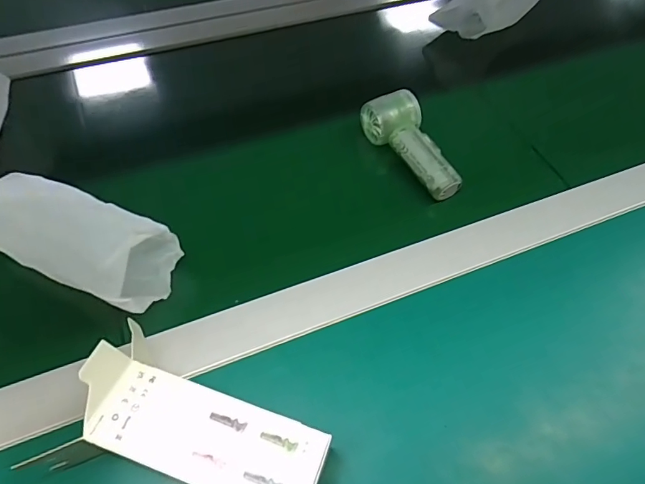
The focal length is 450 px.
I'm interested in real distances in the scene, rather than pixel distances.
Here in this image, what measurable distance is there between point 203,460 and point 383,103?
32.1 centimetres

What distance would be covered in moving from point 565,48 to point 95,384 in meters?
1.043

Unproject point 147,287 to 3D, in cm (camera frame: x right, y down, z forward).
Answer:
(-13.1, 3.4, 34.7)

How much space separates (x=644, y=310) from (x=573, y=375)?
0.086m

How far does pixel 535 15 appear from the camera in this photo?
97.8 cm

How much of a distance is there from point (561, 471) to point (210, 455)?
0.211 m

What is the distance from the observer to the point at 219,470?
235mm

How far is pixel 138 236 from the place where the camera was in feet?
1.041

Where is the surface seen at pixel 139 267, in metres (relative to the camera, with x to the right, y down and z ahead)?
(-0.138, 0.019, 0.351)

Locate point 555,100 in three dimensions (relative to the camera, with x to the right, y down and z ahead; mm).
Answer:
(518, -313, 984)

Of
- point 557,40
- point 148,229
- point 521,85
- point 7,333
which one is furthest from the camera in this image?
point 521,85

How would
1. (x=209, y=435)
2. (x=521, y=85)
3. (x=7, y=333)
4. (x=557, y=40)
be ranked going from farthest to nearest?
(x=521, y=85) → (x=557, y=40) → (x=7, y=333) → (x=209, y=435)

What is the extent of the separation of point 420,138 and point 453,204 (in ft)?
0.538

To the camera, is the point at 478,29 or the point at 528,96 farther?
the point at 528,96

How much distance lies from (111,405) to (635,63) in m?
0.919

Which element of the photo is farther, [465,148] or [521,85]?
[521,85]

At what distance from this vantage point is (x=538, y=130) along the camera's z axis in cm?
106.1

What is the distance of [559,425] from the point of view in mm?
291

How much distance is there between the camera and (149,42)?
2.036ft

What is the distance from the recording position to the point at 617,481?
26.8 centimetres

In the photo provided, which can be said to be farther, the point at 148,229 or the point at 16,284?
the point at 16,284

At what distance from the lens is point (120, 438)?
243mm

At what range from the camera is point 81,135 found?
2.106 feet
